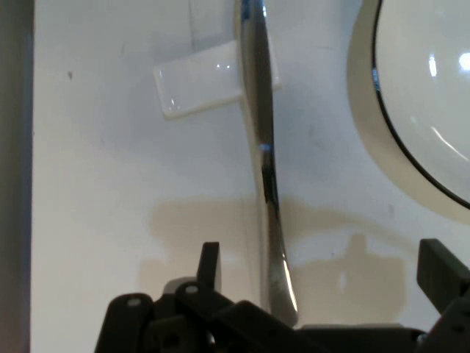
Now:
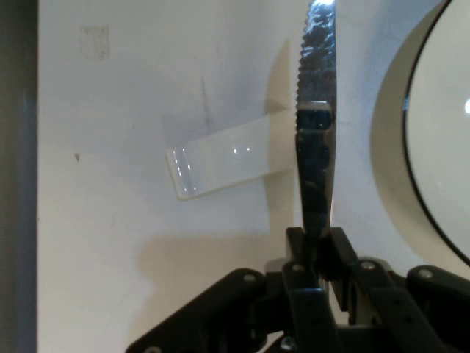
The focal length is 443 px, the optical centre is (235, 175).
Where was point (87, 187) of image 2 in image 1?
[79, 104]
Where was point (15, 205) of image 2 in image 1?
[12, 120]
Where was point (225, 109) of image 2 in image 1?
[210, 32]
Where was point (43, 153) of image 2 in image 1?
[38, 71]
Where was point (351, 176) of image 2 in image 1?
[327, 101]
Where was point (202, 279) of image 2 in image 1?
[184, 195]
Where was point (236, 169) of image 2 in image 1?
[218, 91]
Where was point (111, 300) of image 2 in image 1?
[101, 211]
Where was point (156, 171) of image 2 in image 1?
[143, 92]
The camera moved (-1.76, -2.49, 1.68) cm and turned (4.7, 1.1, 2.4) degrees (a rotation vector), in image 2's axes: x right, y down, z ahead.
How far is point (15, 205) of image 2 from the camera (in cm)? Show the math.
Same point in image 1: (12, 120)
Lens distortion: small
Without the rotation = (12, 120) rotated by (-4.7, -1.1, -2.4) degrees = (1, 166)
Disparity in y = 166 - 205 = -39 px
Pixels from centre = 166 - 175 = -9 px
Depth = (focal length * move down - pixels from centre * move ahead) / disparity = (443 * (-2.49) - (-9) * 1.68) / (-39) = (-1103.07 - (-15.12)) / (-39) = -1087.95 / (-39) = 27.9 cm
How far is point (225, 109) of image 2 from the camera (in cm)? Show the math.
Same point in image 1: (210, 32)
Lens distortion: small
Without the rotation = (210, 32) rotated by (-4.7, -1.1, -2.4) degrees = (197, 72)
Disparity in y = 72 - 109 = -37 px
Pixels from centre = 72 - 175 = -103 px
Depth = (focal length * move down - pixels from centre * move ahead) / disparity = (443 * (-2.49) - (-103) * 1.68) / (-37) = (-1103.07 - (-173.04)) / (-37) = -930.03 / (-37) = 25.1 cm
